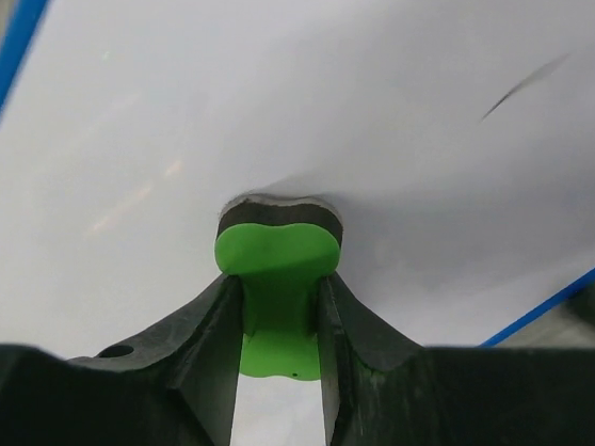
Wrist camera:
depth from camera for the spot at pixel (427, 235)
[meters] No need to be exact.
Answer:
0.14 meters, roughly.
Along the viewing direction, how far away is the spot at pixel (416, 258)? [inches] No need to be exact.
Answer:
Depth: 6 inches.
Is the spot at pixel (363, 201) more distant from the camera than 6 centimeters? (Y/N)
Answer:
Y
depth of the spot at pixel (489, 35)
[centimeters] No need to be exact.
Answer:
Close to 11 centimeters.
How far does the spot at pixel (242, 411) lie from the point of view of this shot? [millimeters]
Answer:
212 millimeters, roughly.
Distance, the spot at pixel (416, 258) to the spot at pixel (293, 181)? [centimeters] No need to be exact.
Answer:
About 6 centimeters, straight-line.
